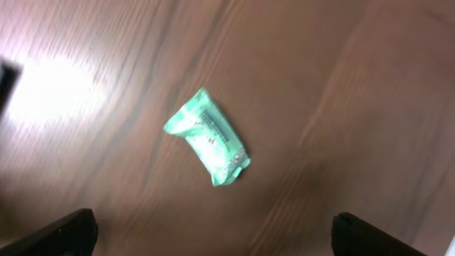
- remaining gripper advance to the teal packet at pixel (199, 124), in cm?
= 20.8
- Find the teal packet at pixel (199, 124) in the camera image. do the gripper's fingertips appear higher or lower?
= lower
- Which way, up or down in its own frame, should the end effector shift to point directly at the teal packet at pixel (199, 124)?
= down
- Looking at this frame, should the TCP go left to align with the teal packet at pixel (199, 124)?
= yep
